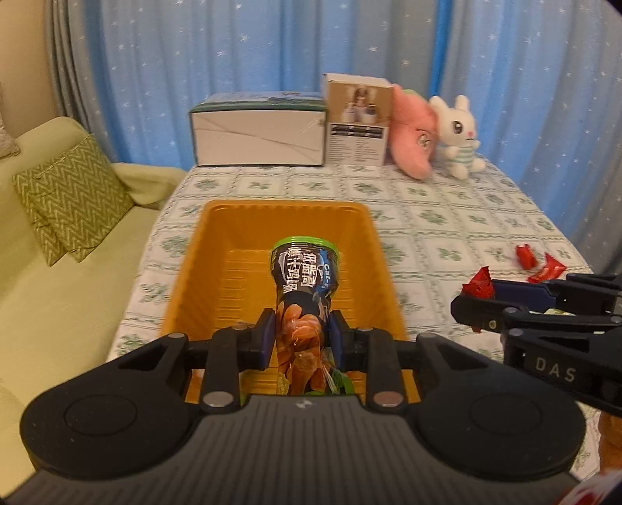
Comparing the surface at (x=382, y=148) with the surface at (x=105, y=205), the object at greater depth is the surface at (x=105, y=205).
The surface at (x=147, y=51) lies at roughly 0.783m from the camera.
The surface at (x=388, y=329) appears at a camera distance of 0.242m.
